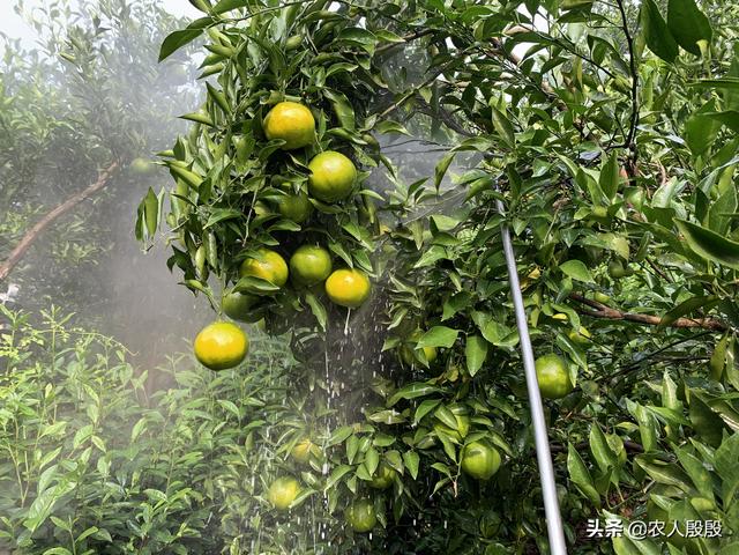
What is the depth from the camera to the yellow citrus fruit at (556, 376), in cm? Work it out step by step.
Edge pixels: (548, 354), (559, 398)
Actual span parallel to the image plane: about 6.7 cm
Span in the image = sqrt((559 - 548)^2 + (398 - 354)^2) = 45 px
Focal length: about 510 px
Depth = focal length * actual span / span in the image = 510 * 6.7 / 45 = 75.9 cm
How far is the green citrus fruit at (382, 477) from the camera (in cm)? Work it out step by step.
Edge pixels: (388, 463), (373, 488)
Actual span parallel to the image plane: about 4.7 cm
Span in the image = sqrt((388 - 373)^2 + (488 - 463)^2) = 29 px
Depth = focal length * actual span / span in the image = 510 * 4.7 / 29 = 82.7 cm
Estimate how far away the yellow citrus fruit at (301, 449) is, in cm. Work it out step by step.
Edge pixels: (301, 438), (301, 463)
Actual span parallel to the image plane: about 4.4 cm
Span in the image = 463 - 438 = 25 px
Depth = focal length * actual span / span in the image = 510 * 4.4 / 25 = 89.8 cm
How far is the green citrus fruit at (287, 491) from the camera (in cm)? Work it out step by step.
Edge pixels: (267, 491), (301, 491)
Actual span parallel to the image plane: about 6.2 cm
Span in the image = 301 - 267 = 34 px
Depth = focal length * actual span / span in the image = 510 * 6.2 / 34 = 93.0 cm
